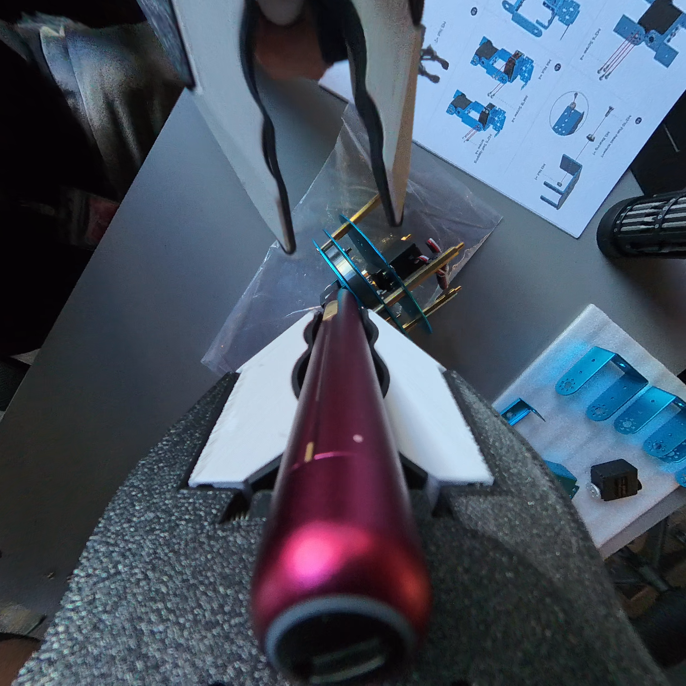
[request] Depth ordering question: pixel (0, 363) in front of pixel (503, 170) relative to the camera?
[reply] no
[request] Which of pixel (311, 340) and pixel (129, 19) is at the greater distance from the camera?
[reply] pixel (129, 19)
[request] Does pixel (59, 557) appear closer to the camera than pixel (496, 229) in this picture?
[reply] no
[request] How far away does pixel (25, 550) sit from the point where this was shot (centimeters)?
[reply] 39.6
